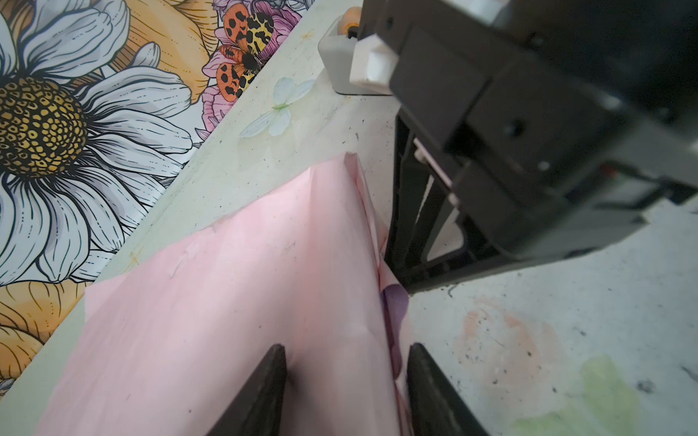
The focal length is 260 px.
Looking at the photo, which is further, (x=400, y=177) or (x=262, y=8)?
(x=262, y=8)

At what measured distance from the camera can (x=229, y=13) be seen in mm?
397

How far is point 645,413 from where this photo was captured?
0.341 feet

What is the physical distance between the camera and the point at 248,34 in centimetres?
42.7

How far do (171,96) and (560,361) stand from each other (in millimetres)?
492

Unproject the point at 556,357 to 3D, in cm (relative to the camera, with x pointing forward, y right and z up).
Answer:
(12.1, 9.5, -6.0)

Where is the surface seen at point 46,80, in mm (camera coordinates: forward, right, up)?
(285, -337, 143)

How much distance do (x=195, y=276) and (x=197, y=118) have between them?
32.8 centimetres

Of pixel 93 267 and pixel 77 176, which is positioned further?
pixel 93 267

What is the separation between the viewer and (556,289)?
132mm

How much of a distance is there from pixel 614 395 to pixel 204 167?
410mm

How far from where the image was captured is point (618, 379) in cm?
11.1

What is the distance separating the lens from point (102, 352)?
0.614ft

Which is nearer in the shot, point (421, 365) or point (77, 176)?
point (421, 365)

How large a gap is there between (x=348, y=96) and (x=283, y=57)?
19.0 cm

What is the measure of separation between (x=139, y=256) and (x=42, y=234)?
126mm

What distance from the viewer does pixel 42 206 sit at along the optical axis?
314 mm

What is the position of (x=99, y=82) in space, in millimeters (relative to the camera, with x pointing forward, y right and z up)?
(315, -307, 156)

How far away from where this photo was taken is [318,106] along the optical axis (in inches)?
11.76

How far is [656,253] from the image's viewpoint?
0.401 ft

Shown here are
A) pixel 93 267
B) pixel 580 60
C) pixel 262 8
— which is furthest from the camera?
pixel 262 8

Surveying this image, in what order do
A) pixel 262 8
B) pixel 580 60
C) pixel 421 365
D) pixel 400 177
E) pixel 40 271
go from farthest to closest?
pixel 262 8 → pixel 40 271 → pixel 400 177 → pixel 421 365 → pixel 580 60

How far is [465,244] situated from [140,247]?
0.389m
